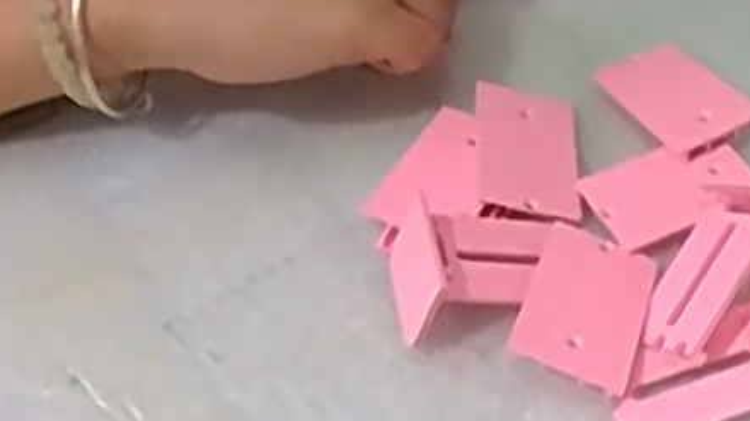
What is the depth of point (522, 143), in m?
0.40
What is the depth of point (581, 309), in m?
0.36
